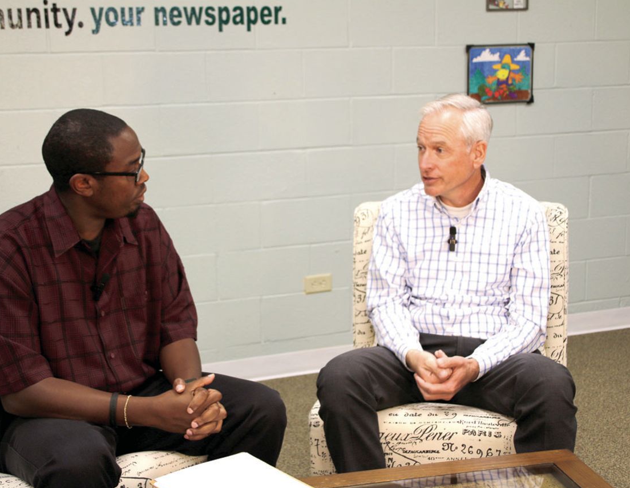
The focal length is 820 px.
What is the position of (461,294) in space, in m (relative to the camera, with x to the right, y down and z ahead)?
(0.44, 0.15, 2.44)

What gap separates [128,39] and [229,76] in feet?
1.40

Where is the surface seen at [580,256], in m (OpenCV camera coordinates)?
(1.34, 0.06, 4.12)

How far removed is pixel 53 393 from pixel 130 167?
0.58 meters

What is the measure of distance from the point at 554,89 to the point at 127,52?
2.01 metres

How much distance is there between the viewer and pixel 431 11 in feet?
12.0

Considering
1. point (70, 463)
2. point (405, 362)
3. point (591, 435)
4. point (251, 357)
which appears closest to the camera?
point (70, 463)

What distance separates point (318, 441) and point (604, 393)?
64.8 inches

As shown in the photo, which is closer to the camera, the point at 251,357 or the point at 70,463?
the point at 70,463

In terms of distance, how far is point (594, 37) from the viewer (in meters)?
3.95

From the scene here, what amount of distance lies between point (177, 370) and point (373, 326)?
2.20ft

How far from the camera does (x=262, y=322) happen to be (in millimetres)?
3643

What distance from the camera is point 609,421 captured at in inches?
123

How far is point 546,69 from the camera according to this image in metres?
3.89

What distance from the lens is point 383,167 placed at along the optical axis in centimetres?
370

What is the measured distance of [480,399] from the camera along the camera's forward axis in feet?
7.53

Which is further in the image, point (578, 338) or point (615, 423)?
point (578, 338)

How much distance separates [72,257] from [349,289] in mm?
1891

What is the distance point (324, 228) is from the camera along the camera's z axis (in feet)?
12.0

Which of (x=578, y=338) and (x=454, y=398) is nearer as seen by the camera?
(x=454, y=398)

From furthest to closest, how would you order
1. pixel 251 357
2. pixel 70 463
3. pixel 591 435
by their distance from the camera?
pixel 251 357
pixel 591 435
pixel 70 463

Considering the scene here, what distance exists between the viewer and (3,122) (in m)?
3.09

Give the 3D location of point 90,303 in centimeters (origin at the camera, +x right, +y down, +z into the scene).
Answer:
(-57, 15, 208)
